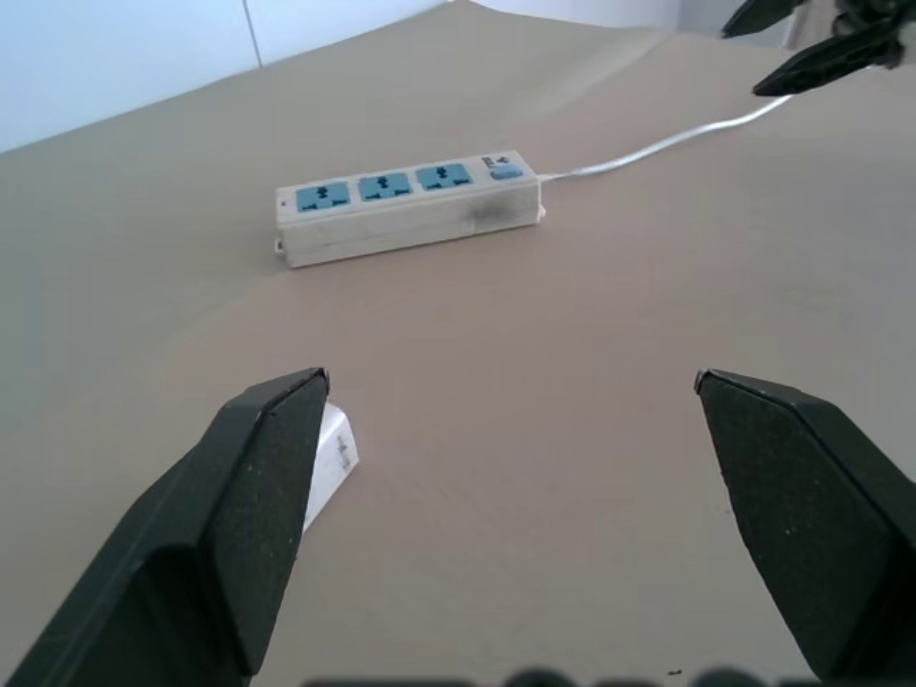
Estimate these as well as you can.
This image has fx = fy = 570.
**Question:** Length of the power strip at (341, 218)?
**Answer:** About 17.0cm.

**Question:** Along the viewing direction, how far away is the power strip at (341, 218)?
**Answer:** About 35.3cm.

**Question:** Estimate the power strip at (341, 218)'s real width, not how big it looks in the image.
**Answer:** About 5.3cm.

